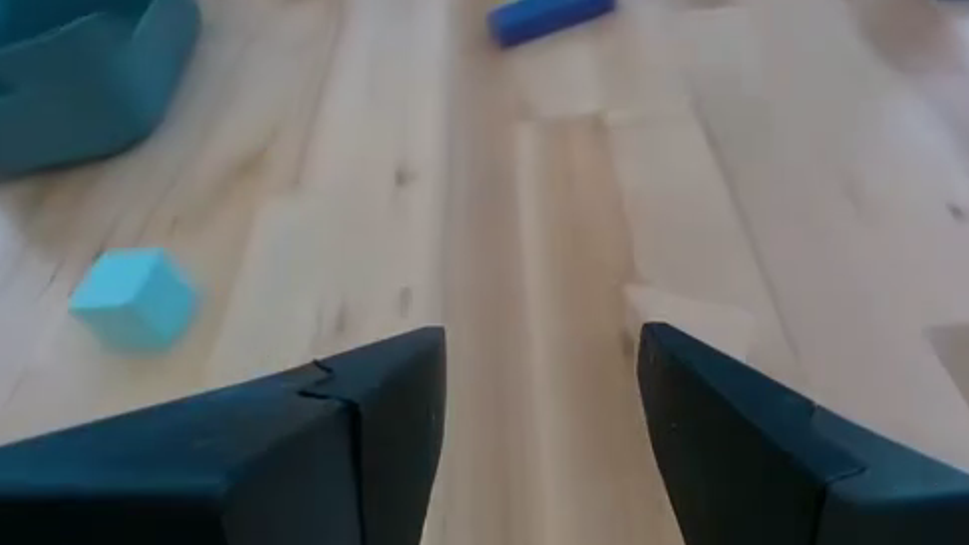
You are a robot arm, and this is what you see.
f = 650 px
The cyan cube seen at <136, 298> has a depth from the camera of 251 mm.
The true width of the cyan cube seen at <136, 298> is 45 mm.
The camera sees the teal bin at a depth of 318 mm.
